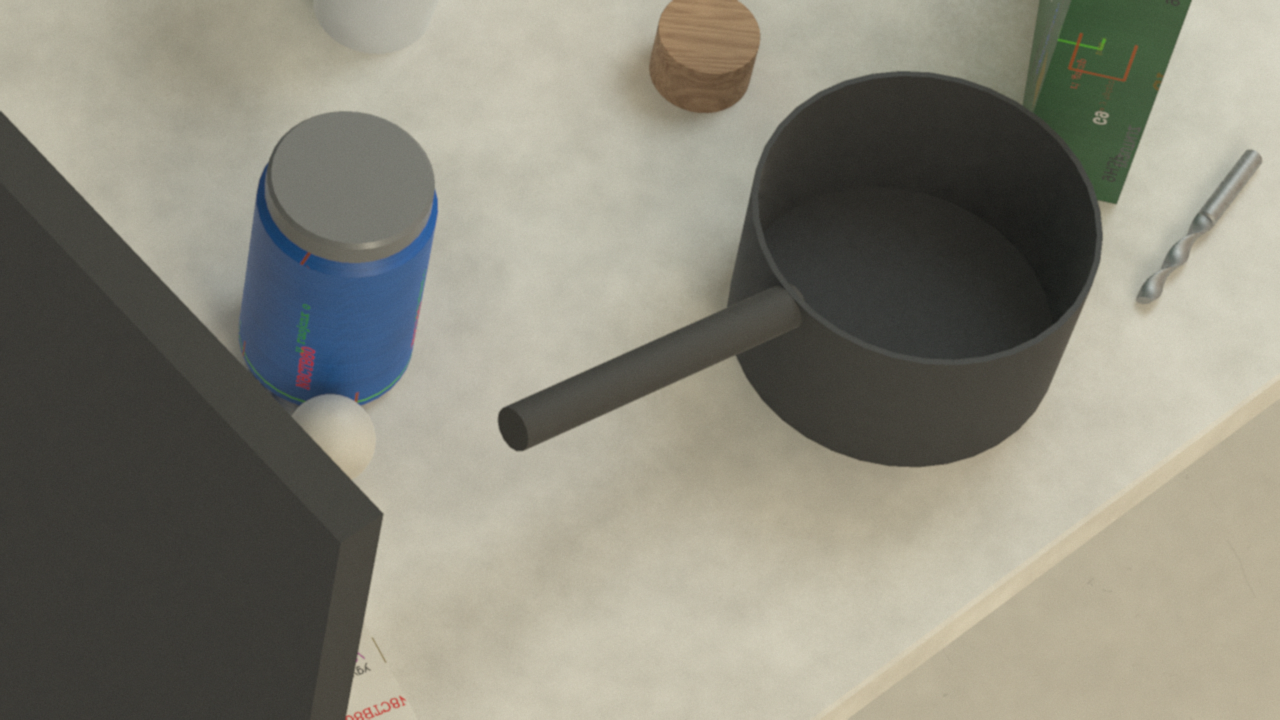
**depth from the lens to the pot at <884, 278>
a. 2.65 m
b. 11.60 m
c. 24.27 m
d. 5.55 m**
a

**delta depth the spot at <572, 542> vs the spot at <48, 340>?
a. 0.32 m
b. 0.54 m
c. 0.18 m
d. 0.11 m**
b

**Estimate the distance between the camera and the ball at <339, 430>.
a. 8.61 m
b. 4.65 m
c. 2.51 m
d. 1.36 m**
c

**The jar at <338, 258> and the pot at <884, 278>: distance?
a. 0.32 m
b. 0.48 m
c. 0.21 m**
a

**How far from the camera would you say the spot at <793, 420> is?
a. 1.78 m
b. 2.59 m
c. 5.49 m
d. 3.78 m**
b

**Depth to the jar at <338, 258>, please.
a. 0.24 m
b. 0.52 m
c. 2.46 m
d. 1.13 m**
c

